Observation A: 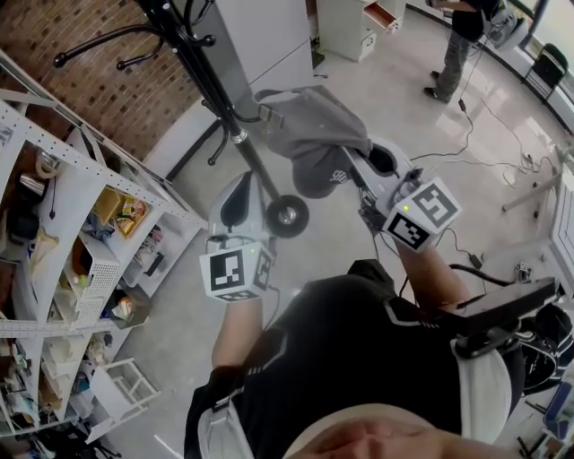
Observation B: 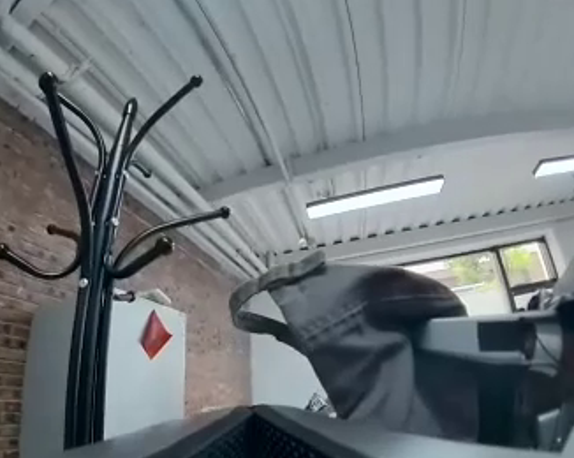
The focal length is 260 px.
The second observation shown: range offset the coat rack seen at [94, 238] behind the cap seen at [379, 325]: 0.10m.
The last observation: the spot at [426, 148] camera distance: 2.11m.
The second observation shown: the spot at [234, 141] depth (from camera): 2.04m.
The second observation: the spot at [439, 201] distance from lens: 3.16m.
